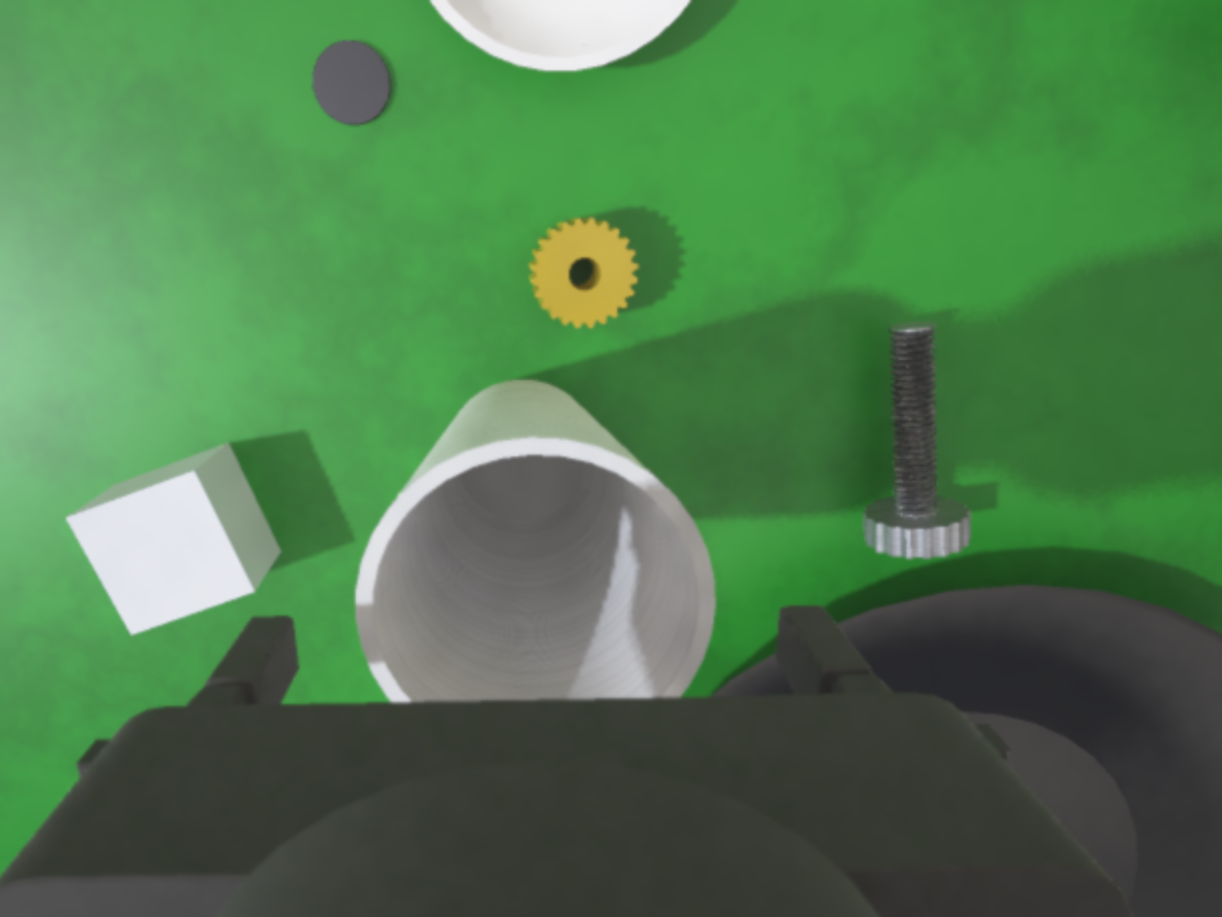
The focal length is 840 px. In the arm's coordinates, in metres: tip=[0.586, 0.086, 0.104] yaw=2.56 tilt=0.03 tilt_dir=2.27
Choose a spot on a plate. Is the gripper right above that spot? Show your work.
Plate: pixel (1138, 757)
Spot straight below the gripper: (522, 476)
Gap right in the picture ≈ 0.206 m
Gap up in the picture ≈ -0.105 m
Picture right, in the arm's axes = (cos(yaw), sin(yaw)) = (cos(2.56), sin(2.56)) = (-0.836, 0.549)
Picture up, in the arm's axes = (-sin(yaw), cos(yaw)) = (-0.549, -0.836)
Move = gap right × picture right + gap up × picture up = 0.206 × (-0.836, 0.549) + (-0.105) × (-0.549, -0.836) = (-0.115, 0.201) m
New position = tip + move = (0.586, 0.086) + (-0.115, 0.201) = (0.471, 0.287) m
Length of the move = √((-0.115)² + 0.201²) = 0.232 m
Lined up (within 0.02 m)? 0.232 ≥ 0.02, so no
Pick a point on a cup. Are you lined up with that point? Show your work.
Cup: pixel (533, 564)
Spot straight below the gripper: (522, 476)
Gap right in the picture ≈ 0.002 m
Gap up in the picture ≈ -0.017 m
Picture right, in the arm's axes = (cos(yaw), sin(yaw)) = (cos(2.56), sin(2.56)) = (-0.836, 0.549)
Picture up, in the arm's axes = (-sin(yaw), cos(yaw)) = (-0.549, -0.836)
Move = gap right × picture right + gap up × picture up = 0.002 × (-0.836, 0.549) + (-0.017) × (-0.549, -0.836) = (0.008, 0.015) m
New position = tip + move = (0.586, 0.086) + (0.008, 0.015) = (0.594, 0.101) m
Length of the move = √(0.008² + 0.015²) = 0.017 m
Lined up (within 0.02 m)? 0.017 < 0.02, so yes
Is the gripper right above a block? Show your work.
Block: pixel (177, 539)
Spot straight below the gripper: (522, 476)
Gap right in the picture ≈ -0.096 m
Gap up in the picture ≈ -0.007 m
Picture right, in the arm's axes = (cos(yaw), sin(yaw)) = (cos(2.56), sin(2.56)) = (-0.836, 0.549)
Picture up, in the arm's axes = (-sin(yaw), cos(yaw)) = (-0.549, -0.836)
Move = gap right × picture right + gap up × picture up = -0.096 × (-0.836, 0.549) + (-0.007) × (-0.549, -0.836) = (0.084, -0.047) m
New position = tip + move = (0.586, 0.086) + (0.084, -0.047) = (0.670, 0.039) m
Length of the move = √(0.084² + (-0.047)²) = 0.096 m
Lined up (within 0.02 m)? 0.096 ≥ 0.02, so no
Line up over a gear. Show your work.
Gear: pixel (605, 276)
Spot straight below the gripper: (522, 476)
Gap right in the picture ≈ 0.023 m
Gap up in the picture ≈ 0.059 m
Picture right, in the arm's axes = (cos(yaw), sin(yaw)) = (cos(2.56), sin(2.56)) = (-0.836, 0.549)
Picture up, in the arm's axes = (-sin(yaw), cos(yaw)) = (-0.549, -0.836)
Move = gap right × picture right + gap up × picture up = 0.023 × (-0.836, 0.549) + 0.059 × (-0.549, -0.836) = (-0.052, -0.037) m
New position = tip + move = (0.586, 0.086) + (-0.052, -0.037) = (0.534, 0.049) m
Length of the move = √((-0.052)² + (-0.037)²) = 0.064 m
Lined up to begin with (within 0.02 m)? 0.064 ≥ 0.02, so no
